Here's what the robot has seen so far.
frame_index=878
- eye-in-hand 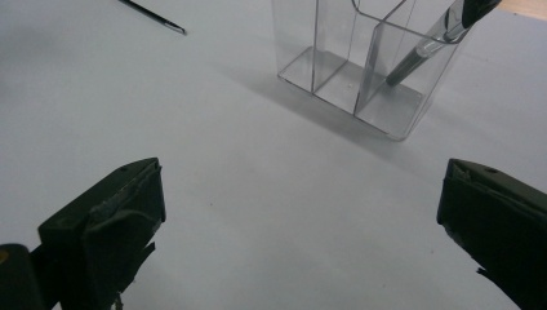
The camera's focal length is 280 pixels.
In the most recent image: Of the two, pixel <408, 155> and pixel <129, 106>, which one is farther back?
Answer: pixel <129, 106>
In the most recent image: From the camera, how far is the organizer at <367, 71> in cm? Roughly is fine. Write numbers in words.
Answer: eighteen centimetres
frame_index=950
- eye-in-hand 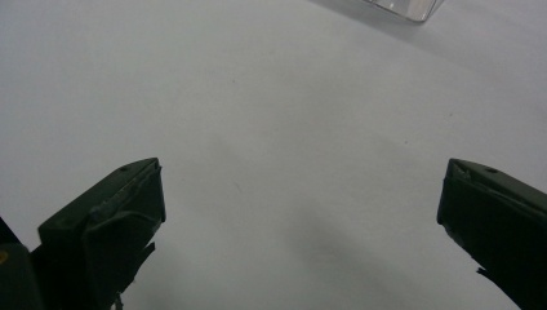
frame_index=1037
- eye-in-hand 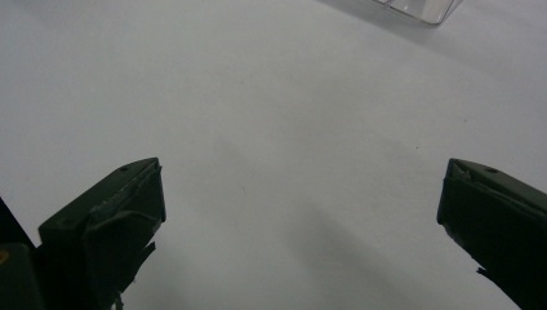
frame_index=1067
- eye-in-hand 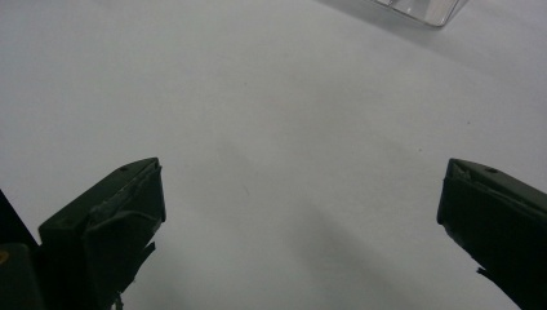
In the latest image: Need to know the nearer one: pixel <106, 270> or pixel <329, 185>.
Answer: pixel <106, 270>
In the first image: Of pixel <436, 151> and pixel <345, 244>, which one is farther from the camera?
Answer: pixel <436, 151>
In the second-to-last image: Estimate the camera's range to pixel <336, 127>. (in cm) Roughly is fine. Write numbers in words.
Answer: seventeen centimetres
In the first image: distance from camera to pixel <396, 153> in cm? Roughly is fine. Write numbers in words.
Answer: twenty-one centimetres
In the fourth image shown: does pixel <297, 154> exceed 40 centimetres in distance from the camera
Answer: no
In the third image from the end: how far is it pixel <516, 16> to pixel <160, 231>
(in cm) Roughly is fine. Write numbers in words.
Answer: twenty-nine centimetres
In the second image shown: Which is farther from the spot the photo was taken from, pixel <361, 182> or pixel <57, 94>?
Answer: pixel <57, 94>
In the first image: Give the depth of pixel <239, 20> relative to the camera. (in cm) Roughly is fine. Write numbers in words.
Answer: thirty-two centimetres
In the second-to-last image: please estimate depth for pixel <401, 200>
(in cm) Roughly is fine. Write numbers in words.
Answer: fifteen centimetres
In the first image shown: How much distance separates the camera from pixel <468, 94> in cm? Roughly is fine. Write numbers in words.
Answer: twenty-three centimetres
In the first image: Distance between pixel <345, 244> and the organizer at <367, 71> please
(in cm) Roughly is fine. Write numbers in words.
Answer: eleven centimetres
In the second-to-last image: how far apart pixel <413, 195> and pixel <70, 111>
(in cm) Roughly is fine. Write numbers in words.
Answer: twenty-three centimetres
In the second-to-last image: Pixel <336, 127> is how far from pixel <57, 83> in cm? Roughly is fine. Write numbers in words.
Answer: twenty-one centimetres
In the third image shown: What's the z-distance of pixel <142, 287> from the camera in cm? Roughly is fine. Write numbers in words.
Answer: fourteen centimetres
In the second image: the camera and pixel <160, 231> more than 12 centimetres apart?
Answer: yes
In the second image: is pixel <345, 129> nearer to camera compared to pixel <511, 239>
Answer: no
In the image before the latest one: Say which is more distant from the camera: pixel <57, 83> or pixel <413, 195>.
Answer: pixel <57, 83>
